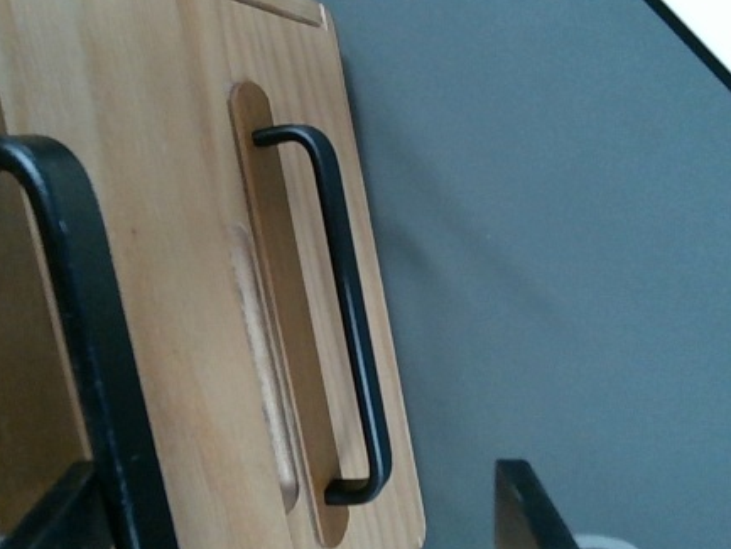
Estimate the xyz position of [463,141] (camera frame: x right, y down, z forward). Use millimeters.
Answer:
(56, -77, 374)

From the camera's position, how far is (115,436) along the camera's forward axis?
0.133 m

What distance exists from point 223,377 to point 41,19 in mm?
131

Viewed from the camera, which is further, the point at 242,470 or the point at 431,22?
the point at 431,22

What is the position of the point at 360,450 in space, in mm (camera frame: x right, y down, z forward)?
(-3, 89, 335)

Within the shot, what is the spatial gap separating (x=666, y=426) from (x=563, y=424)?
0.055 m

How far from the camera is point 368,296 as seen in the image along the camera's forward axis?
0.382 meters

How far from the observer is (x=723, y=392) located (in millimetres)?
356

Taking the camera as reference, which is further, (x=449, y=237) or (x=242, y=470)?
(x=449, y=237)

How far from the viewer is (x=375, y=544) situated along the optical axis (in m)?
0.351

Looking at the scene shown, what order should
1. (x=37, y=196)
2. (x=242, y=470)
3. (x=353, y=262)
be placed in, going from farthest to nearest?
(x=353, y=262) > (x=242, y=470) > (x=37, y=196)

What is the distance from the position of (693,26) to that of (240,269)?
24.8 cm

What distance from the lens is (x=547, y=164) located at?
0.360 m

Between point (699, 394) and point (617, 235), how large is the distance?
0.097m

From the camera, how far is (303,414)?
28.7 centimetres

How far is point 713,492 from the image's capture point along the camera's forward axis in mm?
370

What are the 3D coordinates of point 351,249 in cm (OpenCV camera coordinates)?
(-0.6, -1.2, 29.6)

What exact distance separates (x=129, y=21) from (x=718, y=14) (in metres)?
0.271

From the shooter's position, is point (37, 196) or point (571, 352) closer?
point (37, 196)

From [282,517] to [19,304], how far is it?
0.154 m

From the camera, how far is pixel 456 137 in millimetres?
375

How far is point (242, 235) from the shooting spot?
261mm

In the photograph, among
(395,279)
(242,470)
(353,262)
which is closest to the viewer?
(242,470)
